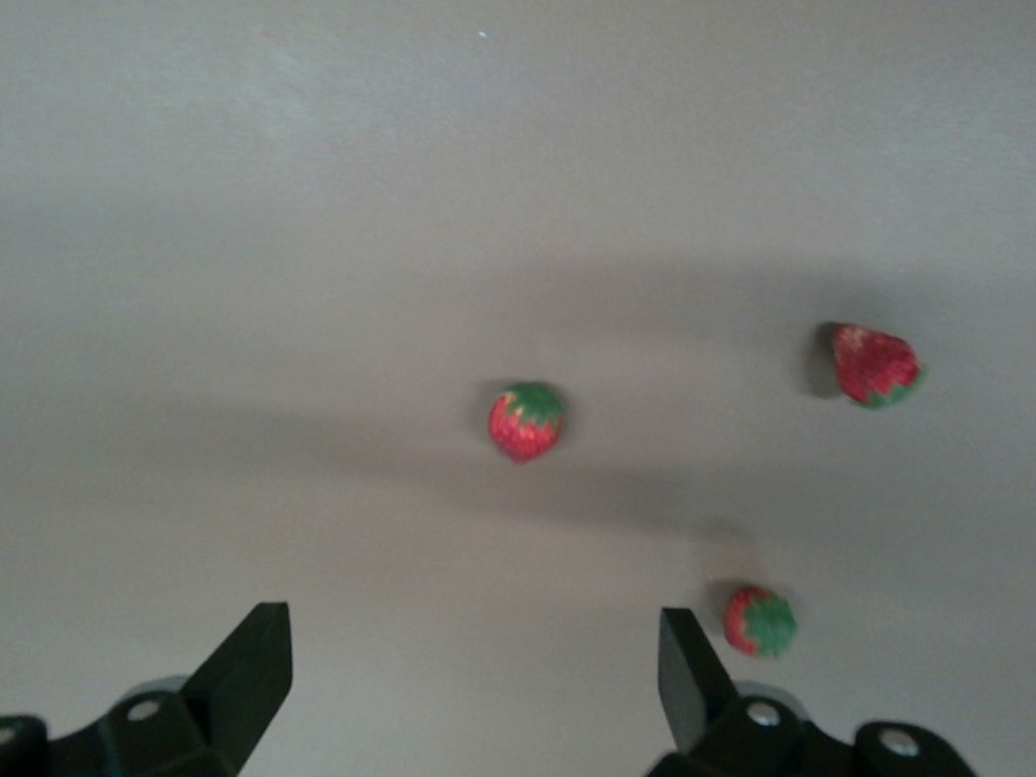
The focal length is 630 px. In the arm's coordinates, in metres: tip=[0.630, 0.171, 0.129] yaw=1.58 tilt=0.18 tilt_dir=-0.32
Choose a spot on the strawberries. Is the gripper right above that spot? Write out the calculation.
Strawberries: pixel (526, 421)
Where the gripper would land: (509, 456)
Gap right in the picture ≈ 0.008 m
Gap up in the picture ≈ 0.017 m
Picture right, in the arm's axes = (cos(yaw), sin(yaw)) = (cos(1.58), sin(1.58)) = (-0.009, 1.000)
Picture up, in the arm's axes = (-sin(yaw), cos(yaw)) = (-1.000, -0.009)
Move = gap right × picture right + gap up × picture up = 0.008 × (-0.009, 1.000) + 0.017 × (-1.000, -0.009) = (-0.017, 0.008) m
New position = tip + move = (0.630, 0.171) + (-0.017, 0.008) = (0.613, 0.179) m
Distance to move = √((-0.017)² + 0.008²) = 0.019 m
Lined up (within 0.02 m)? 0.019 < 0.02, so yes
